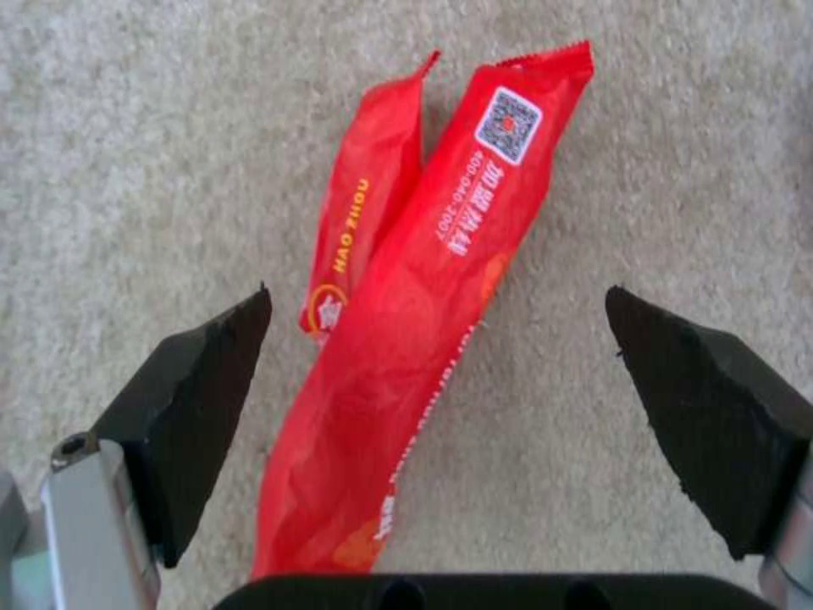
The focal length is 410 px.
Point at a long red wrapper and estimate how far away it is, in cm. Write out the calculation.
Position in the image: (406, 339)
Edge pixels: (359, 281), (472, 333)
Size in the image = √((472 − 359)² + (333 − 281)²) = 124 px
Real size ≈ 4.6 cm
Depth = focal length × real size / size in the image = 410 × 4.6 / 124 = 15.2 cm
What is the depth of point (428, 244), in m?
0.154
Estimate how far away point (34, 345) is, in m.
0.213
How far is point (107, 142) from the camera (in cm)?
22.2
